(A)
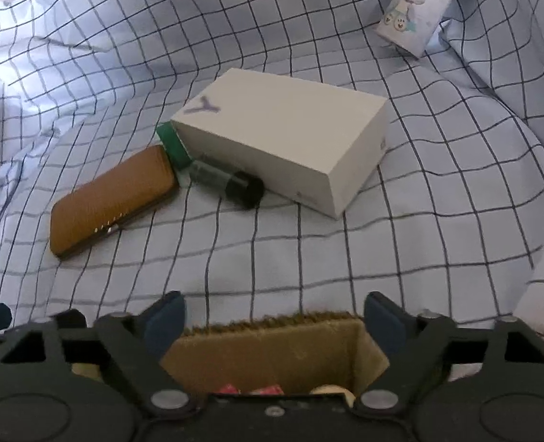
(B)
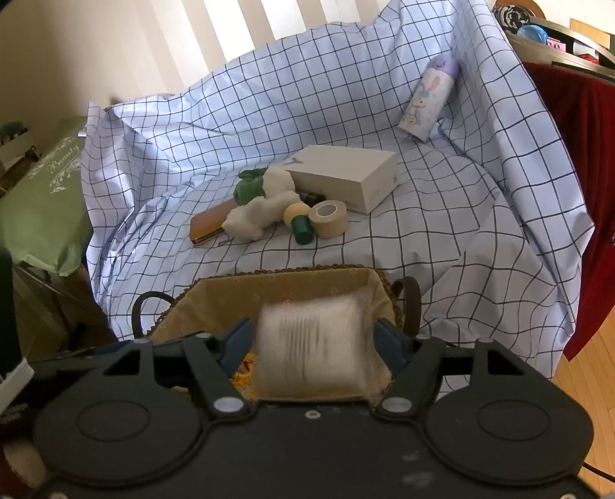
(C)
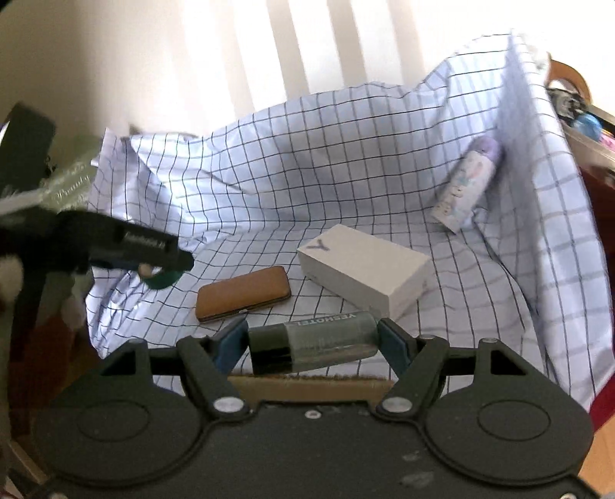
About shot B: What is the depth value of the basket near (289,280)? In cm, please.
32.5 centimeters
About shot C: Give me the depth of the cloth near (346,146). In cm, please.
53.3 centimeters
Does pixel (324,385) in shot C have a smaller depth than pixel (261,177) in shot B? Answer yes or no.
yes
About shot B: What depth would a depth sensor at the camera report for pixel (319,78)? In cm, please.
52.6 centimeters
